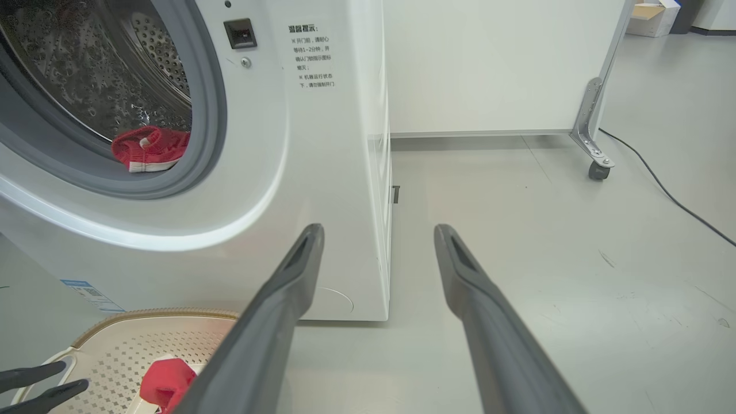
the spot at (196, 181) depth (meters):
0.312
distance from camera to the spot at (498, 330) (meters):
0.064
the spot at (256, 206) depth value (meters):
0.320
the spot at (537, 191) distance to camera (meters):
0.735
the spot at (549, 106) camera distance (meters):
0.786
